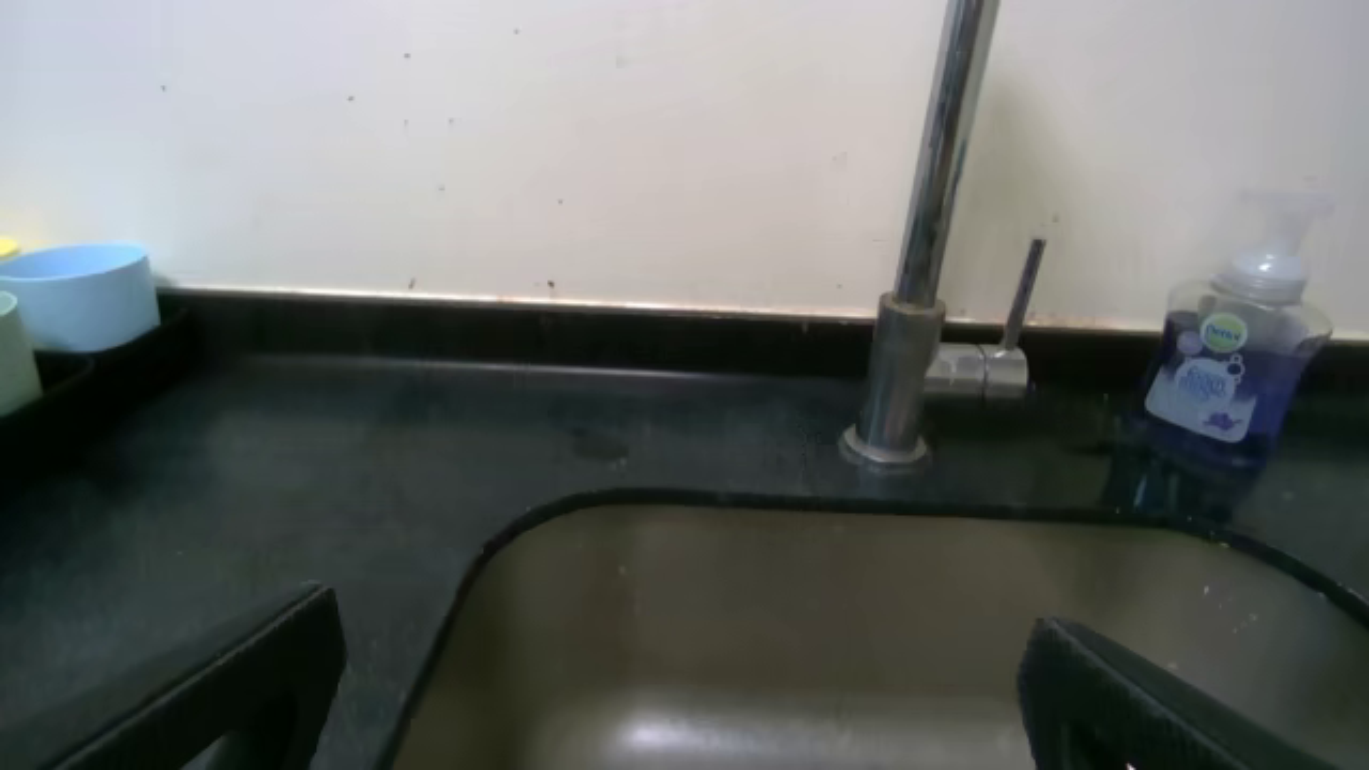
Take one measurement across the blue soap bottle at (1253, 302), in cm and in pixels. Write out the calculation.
Actual size: about 17.3 cm
Endpoints: (1207, 468), (1283, 196)
Apparent size = sqrt((1283 - 1207)^2 + (468 - 196)^2) = 282 px
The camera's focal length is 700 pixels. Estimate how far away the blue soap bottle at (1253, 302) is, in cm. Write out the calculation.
Distance = focal length * actual size / apparent size = 700 * 17.3 / 282 = 42.9 cm
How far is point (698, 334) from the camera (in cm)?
50.7
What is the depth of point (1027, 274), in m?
0.399
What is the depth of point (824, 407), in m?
0.490
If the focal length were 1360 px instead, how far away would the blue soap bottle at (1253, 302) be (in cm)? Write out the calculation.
Distance = focal length * actual size / apparent size = 1360 * 17.3 / 282 = 83.4 cm
